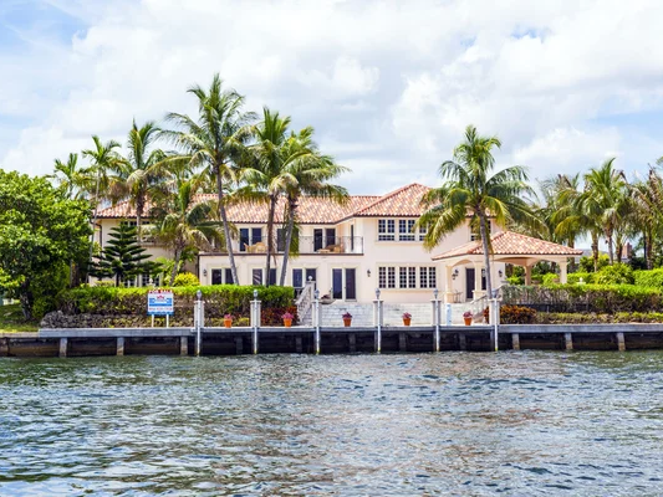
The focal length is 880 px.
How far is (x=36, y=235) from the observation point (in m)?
37.8

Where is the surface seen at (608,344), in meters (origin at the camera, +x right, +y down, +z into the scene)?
(11.60, 4.03, 36.57)

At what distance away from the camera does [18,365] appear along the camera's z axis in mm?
31149

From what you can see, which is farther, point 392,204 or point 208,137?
point 392,204

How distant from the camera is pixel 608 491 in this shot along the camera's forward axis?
42.7 ft

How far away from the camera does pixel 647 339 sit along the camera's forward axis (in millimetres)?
36653

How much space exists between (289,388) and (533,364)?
32.9 feet

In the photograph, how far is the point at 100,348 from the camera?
34.9m

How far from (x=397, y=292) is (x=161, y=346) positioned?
1945 centimetres

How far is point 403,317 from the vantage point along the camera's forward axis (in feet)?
122

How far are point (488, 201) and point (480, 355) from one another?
29.7ft

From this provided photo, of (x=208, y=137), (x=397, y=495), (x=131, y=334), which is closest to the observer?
(x=397, y=495)

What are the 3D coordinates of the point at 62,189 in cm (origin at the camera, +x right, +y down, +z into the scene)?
(-1372, -302, 4482)

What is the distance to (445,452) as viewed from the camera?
15670mm

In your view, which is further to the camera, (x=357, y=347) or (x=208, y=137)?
(x=208, y=137)

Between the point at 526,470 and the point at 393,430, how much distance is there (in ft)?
13.3

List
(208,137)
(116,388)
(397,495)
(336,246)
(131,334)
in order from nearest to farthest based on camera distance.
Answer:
(397,495) → (116,388) → (131,334) → (208,137) → (336,246)

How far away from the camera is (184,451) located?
15.9m

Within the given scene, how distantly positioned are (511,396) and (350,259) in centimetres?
2942

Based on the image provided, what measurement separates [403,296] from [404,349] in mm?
15786

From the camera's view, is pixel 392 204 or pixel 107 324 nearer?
pixel 107 324

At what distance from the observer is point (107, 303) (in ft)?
126

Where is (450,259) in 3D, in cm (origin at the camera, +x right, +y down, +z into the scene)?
(629, 56, 4613)
